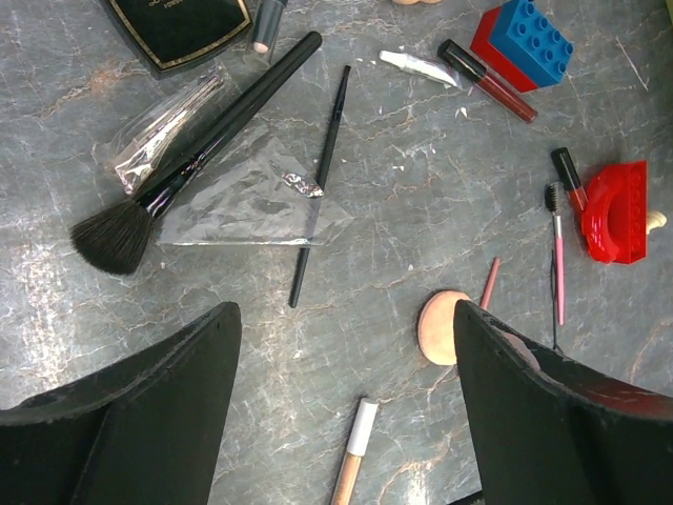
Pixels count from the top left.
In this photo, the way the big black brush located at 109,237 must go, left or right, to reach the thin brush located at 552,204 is right.
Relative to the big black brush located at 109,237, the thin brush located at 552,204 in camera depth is farther.
